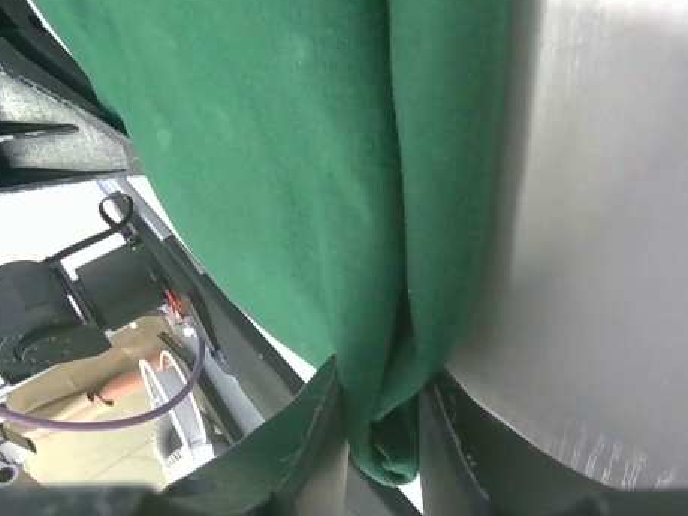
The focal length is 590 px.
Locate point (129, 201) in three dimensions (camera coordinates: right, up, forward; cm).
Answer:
(-18.1, 4.9, 51.9)

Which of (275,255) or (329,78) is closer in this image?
(329,78)

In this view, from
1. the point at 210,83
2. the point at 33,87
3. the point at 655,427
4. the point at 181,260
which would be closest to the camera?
the point at 655,427

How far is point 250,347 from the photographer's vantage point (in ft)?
1.207

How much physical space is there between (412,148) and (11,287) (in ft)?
1.440

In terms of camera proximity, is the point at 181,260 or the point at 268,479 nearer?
the point at 268,479

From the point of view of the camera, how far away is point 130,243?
507 millimetres

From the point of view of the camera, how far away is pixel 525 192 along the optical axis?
9.8cm

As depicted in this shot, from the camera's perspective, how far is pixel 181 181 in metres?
0.208

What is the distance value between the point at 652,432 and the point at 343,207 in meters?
0.071

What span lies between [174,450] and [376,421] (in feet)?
2.638

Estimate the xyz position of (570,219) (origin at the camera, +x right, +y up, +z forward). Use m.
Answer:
(0.037, 0.006, 0.093)

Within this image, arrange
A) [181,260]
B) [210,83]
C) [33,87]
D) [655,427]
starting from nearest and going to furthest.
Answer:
[655,427] < [210,83] < [33,87] < [181,260]

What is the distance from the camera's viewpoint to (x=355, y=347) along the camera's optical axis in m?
0.125

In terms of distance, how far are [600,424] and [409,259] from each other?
51 mm

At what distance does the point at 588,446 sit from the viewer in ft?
0.392

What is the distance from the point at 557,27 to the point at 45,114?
250mm

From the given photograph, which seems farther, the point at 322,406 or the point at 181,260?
the point at 181,260

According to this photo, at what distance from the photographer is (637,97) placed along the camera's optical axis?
0.074m

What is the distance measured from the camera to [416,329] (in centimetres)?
11.9

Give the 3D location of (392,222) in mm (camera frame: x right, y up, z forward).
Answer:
(10, 7, 110)

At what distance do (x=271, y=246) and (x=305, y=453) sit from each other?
0.292ft

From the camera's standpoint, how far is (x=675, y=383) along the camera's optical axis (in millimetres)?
91
